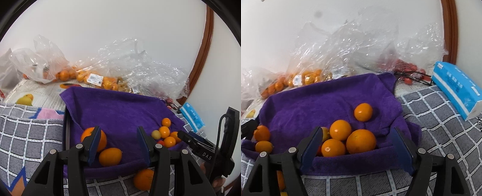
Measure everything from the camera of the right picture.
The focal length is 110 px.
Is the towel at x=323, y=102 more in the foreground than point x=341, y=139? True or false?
false
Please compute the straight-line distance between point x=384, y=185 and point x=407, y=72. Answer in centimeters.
27.8 centimeters
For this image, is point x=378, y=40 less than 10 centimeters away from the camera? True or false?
false
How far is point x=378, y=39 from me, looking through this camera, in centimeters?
23.3 centimeters
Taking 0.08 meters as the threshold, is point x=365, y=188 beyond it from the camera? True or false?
true
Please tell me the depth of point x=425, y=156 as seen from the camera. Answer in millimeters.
62 millimeters
